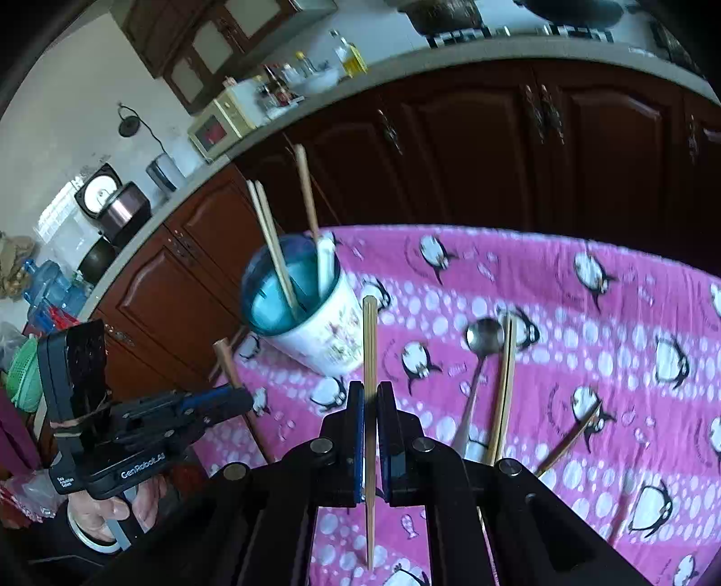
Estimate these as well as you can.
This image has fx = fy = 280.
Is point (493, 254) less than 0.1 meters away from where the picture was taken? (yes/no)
no
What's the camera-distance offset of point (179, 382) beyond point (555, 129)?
0.54 meters
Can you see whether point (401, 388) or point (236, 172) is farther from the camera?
point (236, 172)
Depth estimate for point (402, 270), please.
0.37 meters
